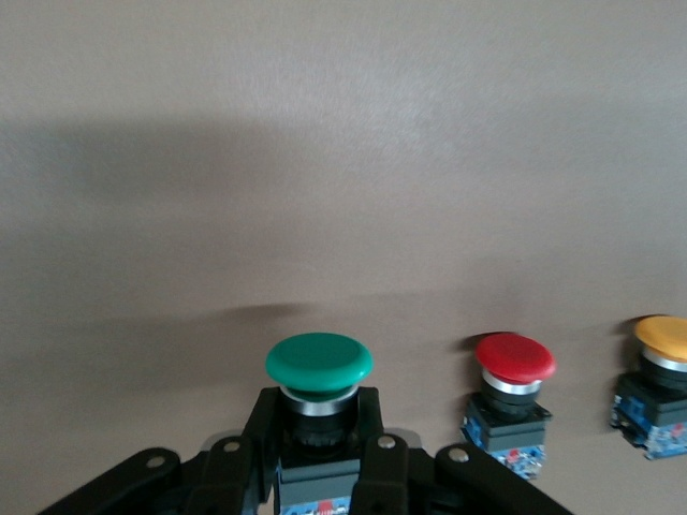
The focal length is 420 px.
After spinning the image half a turn, is the yellow-capped button @ (661, 333) on the right-hand side? Return JSON.
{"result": "no"}

Using only one horizontal arrow key, which one, right or left, walks a crosshair from the red-capped button @ (516, 359) onto the yellow-capped button @ (661, 333)? Return JSON.
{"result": "right"}

If this photo were cut into a left photo and a right photo, which one, right or left, would the red-capped button @ (516, 359) mostly fit into? Return JSON.
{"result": "right"}

To touch the green button @ (313, 362), would the camera have to travel farther than the yellow-capped button @ (661, 333) is from it? Return JSON.
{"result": "no"}

